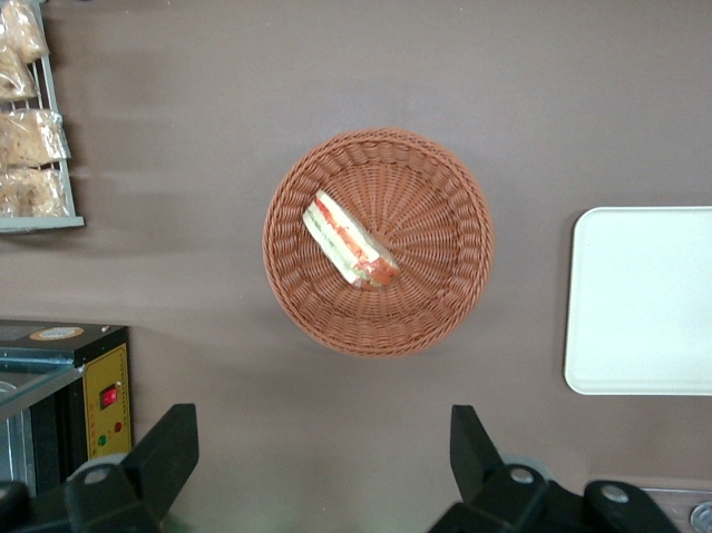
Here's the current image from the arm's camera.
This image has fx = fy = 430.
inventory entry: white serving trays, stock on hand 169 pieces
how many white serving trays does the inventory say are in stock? 169 pieces
How far from the basket near (446, 179) is the surface at (319, 373)? Roughly is fine. Say it as you would aloud. Thirty-three centimetres.
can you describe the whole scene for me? a grey surface is seen from above, with a sandwich in a round wicker basket near the middle and a white tray on the right. on the left there's a rack of clear-wrapped packages and a black machine with a yellow panel. black gripper parts show along the bottom edge.
Find the distance between the basket near (446, 179) and the camera. Roughly is fine. Say it as you would aloud. Fifty-five centimetres.
What's the depth to the surface at (1, 200)? Roughly is fine. Say it as you would aloud. Fifty-six centimetres.
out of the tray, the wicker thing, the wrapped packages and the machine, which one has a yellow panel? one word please machine
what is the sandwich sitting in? the sandwich is in the round wicker basket.
